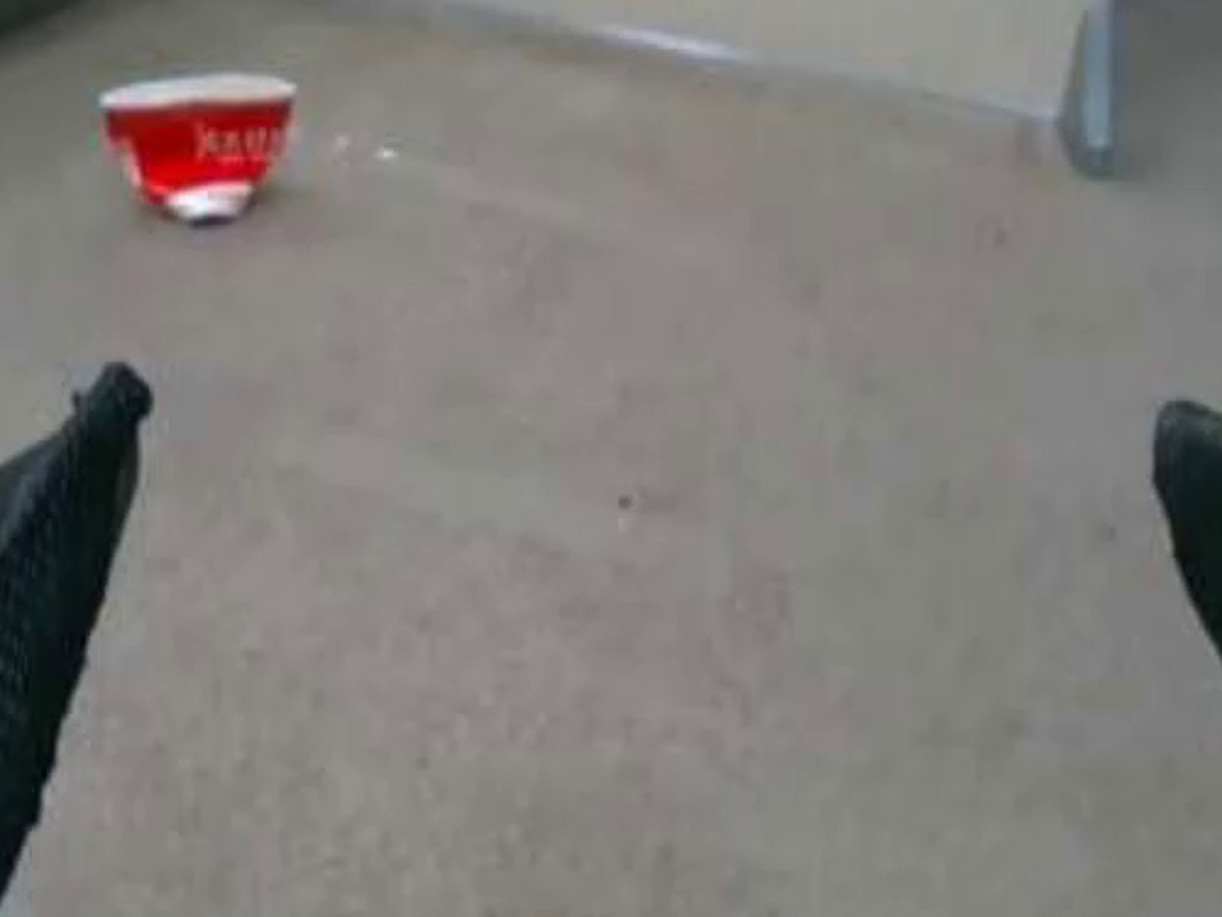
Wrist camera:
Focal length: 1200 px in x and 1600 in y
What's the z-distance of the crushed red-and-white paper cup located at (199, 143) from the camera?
98.9 centimeters
